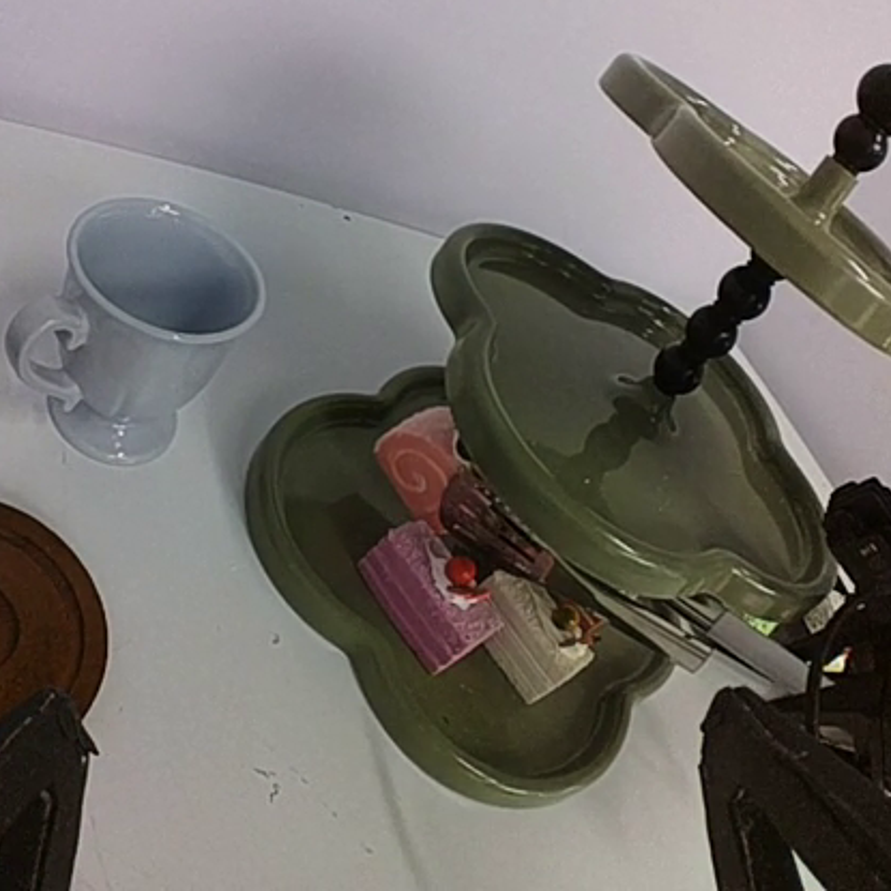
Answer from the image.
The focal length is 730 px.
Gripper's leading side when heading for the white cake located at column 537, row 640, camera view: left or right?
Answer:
Right.
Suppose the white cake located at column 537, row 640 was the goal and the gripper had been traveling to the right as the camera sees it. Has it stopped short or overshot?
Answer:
Stopped short.
